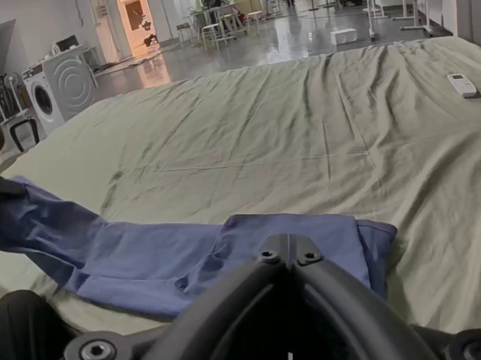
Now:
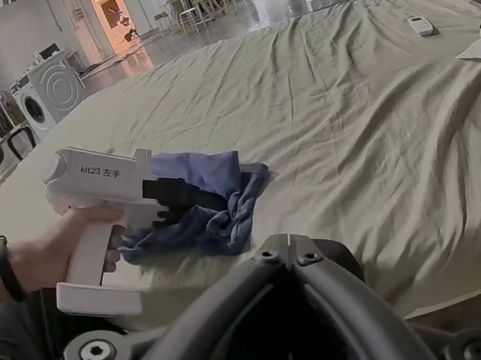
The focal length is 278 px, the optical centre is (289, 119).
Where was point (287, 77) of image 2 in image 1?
[322, 125]
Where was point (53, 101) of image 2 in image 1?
[63, 95]
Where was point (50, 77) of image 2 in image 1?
[64, 70]
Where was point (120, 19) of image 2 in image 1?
[142, 22]
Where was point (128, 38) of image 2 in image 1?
[147, 43]
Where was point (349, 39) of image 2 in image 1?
[388, 91]
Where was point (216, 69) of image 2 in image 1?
[241, 100]
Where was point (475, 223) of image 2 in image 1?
out of view
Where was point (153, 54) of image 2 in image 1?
[170, 64]
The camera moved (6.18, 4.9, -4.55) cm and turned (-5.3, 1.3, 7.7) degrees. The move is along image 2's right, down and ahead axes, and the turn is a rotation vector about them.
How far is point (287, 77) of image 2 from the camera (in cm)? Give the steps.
Match in image 1: (322, 125)
Lens distortion: small
Corrected for the turn = (322, 125) rotated by (5.3, -1.3, -7.7) degrees = (315, 95)
Disparity in x = 315 - 287 = 28 px
Pixels from centre = 315 - 289 = 26 px
Depth = (focal length * move right - pixels from centre * move ahead) / disparity = (278 * 6.18 - 26 * (-4.55)) / 28 = (1718.04 - (-118.3)) / 28 = 1836.34 / 28 = 65.6 cm
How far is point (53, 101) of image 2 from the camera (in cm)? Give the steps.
Match in image 1: (63, 95)
Lens distortion: too large to triangulate
Depth: about 217.8 cm
